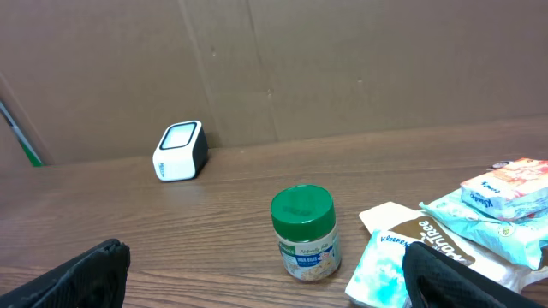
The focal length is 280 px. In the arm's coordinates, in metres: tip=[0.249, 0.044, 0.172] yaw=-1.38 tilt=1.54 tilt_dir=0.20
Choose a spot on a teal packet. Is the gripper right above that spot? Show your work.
Teal packet: at (516, 239)
Spot straight below the gripper: below the picture
Gap right in the picture ~ 0.171 m
Gap up in the picture ~ 0.096 m
Picture right, in the arm's axes = (cos(yaw), sin(yaw)) = (cos(-1.38), sin(-1.38)) = (0.190, -0.982)
Picture up, in the arm's axes = (-sin(yaw), cos(yaw)) = (0.982, 0.190)
Move = gap right * picture right + gap up * picture up = 0.171 * (0.190, -0.982) + 0.096 * (0.982, 0.190) = (0.127, -0.150) m
Goal = tip + move = (0.249, 0.044) + (0.127, -0.150) = (0.376, -0.106) m
Distance to move = sqrt(0.127**2 + (-0.150)**2) = 0.197 m
Lined up (within 0.02 m)? 0.197 >= 0.02, so no
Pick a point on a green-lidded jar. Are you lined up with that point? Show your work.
Green-lidded jar: at (301, 206)
Spot straight below the gripper: below the picture
Gap right in the picture ~ 0.008 m
Gap up in the picture ~ 0.157 m
Picture right, in the arm's axes = (cos(yaw), sin(yaw)) = (cos(-1.38), sin(-1.38)) = (0.190, -0.982)
Picture up, in the arm's axes = (-sin(yaw), cos(yaw)) = (0.982, 0.190)
Move = gap right * picture right + gap up * picture up = 0.008 * (0.190, -0.982) + 0.157 * (0.982, 0.190) = (0.156, 0.022) m
Goal = tip + move = (0.249, 0.044) + (0.156, 0.022) = (0.405, 0.066) m
Distance to move = sqrt(0.156**2 + 0.022**2) = 0.158 m
Lined up (within 0.02 m)? 0.158 >= 0.02, so no
